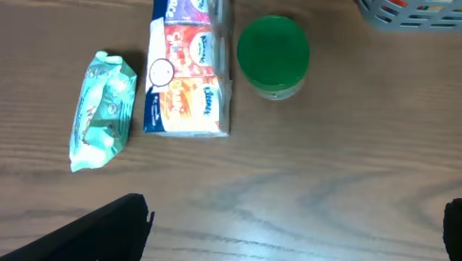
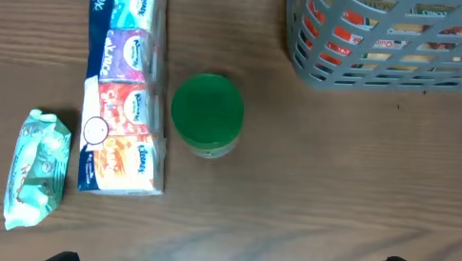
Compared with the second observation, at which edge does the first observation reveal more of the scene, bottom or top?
bottom
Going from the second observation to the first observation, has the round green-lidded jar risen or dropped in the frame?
risen
